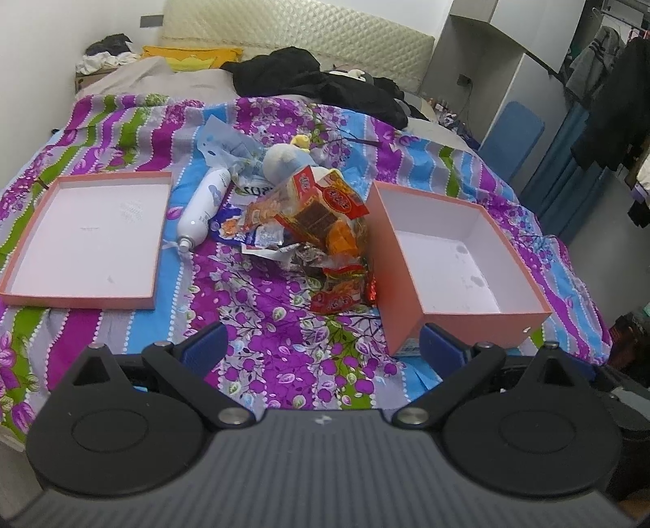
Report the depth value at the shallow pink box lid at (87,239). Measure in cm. 44.6
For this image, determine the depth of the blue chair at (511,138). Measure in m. 1.610
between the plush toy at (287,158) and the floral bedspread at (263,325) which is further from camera plush toy
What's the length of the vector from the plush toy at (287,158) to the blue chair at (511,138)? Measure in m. 1.740
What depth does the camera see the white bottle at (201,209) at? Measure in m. 0.521
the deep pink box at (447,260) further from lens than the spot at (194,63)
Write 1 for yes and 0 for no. 0
